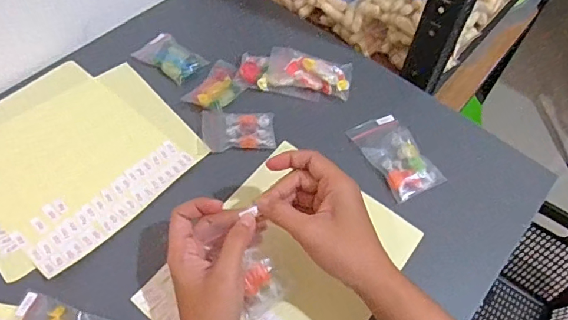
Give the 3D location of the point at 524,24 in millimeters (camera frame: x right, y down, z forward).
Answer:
(645, -362, 1222)

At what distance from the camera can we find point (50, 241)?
1.304ft

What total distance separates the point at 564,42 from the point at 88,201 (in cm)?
172.8

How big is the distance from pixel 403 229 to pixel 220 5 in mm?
396

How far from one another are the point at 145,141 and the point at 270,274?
0.197 meters

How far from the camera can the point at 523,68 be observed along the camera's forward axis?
1.769m

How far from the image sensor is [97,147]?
459 millimetres

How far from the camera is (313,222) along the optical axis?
32.5cm

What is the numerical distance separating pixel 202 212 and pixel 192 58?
0.240 metres

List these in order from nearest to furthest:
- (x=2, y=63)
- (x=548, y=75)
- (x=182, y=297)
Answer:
1. (x=182, y=297)
2. (x=2, y=63)
3. (x=548, y=75)

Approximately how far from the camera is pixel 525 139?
1801 mm

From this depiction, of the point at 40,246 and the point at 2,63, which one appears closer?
the point at 40,246

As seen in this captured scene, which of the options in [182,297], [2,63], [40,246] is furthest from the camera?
[2,63]

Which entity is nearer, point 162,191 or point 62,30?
point 162,191

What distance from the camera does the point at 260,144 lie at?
1.513 feet

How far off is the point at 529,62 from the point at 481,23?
131.3cm

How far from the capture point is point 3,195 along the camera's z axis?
0.422 metres

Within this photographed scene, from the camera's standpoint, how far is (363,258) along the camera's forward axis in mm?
320

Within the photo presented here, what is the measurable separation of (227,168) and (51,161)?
17.3 centimetres

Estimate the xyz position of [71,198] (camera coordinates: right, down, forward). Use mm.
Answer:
(-198, 36, 425)

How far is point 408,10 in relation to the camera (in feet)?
1.755

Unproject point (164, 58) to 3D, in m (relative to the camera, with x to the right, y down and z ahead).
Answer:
(-0.135, -0.115, 0.518)

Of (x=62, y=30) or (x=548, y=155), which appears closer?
(x=62, y=30)
